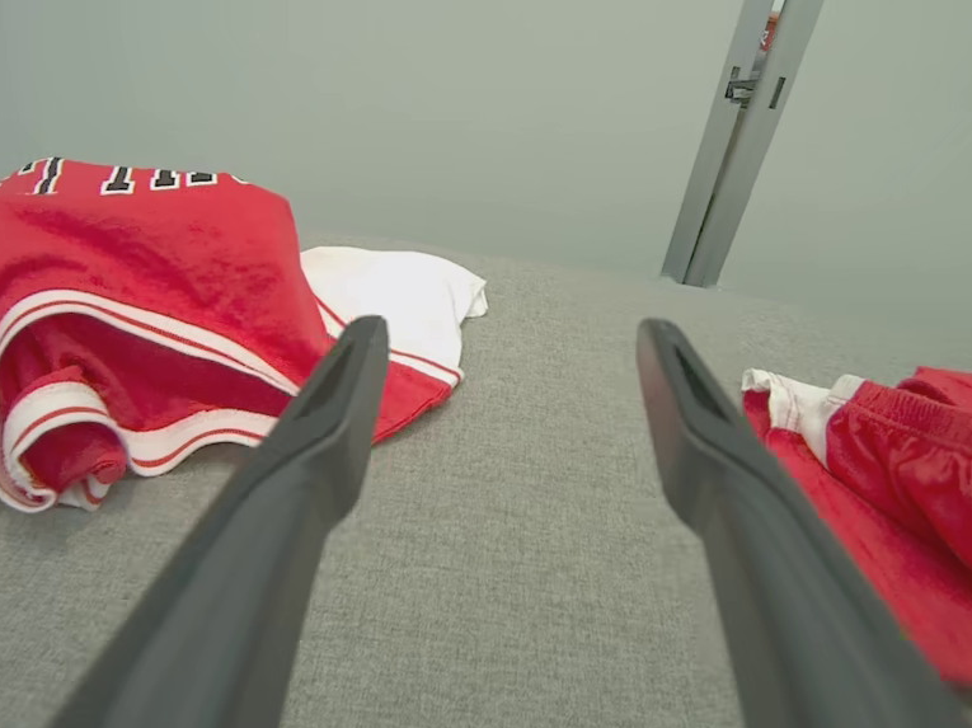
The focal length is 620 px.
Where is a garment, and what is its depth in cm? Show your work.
Pixel: (134, 316)
Endpoints: (157, 472), (187, 171)
Size in pixels = √((187 - 157)² + (472 - 171)²) = 302 px
True size ≈ 13.3 cm
Distance from the camera = focal length · true size / size in pixels = 620 · 13.3 / 302 = 27.3 cm
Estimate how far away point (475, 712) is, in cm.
19.0
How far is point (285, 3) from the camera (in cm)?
67.3
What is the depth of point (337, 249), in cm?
37.6
